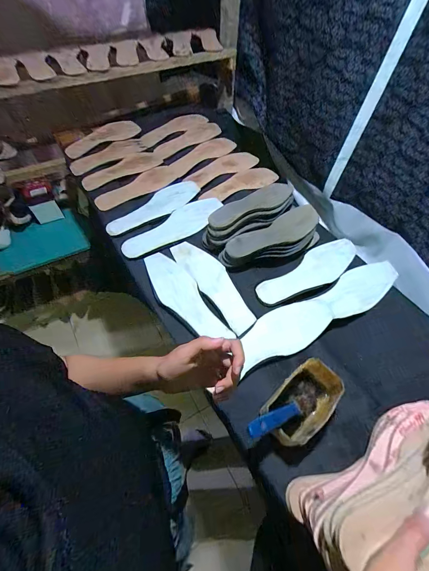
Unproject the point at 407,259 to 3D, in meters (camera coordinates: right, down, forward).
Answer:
(0.512, -0.070, 0.695)

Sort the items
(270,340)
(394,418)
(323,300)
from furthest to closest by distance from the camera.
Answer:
(323,300)
(270,340)
(394,418)

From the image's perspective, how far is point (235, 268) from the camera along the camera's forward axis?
58.6 centimetres

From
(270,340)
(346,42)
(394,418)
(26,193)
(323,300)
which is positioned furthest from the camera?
(26,193)

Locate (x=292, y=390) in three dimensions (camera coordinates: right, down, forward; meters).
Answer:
(0.137, 0.184, 0.459)

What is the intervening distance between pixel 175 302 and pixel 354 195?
60.5 cm

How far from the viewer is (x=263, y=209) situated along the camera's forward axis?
621 millimetres

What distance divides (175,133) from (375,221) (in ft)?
2.247

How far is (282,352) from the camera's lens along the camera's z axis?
0.487m

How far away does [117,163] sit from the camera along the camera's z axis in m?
0.781

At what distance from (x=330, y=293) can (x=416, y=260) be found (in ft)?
1.029

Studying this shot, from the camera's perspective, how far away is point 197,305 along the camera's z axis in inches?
20.97

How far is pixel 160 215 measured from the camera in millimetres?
681

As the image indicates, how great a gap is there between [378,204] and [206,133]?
571 millimetres

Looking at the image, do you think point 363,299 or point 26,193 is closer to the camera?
point 363,299

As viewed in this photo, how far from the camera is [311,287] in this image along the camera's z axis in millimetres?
569

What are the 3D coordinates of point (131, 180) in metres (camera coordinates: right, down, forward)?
(-0.235, -0.297, 0.739)

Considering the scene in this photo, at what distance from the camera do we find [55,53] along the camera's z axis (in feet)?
2.493

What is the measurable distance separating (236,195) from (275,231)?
18.9 centimetres

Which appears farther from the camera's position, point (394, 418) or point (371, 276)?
point (371, 276)

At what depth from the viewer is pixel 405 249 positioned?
2.291 ft

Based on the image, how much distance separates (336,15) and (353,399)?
0.808m

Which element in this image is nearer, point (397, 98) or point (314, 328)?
point (314, 328)
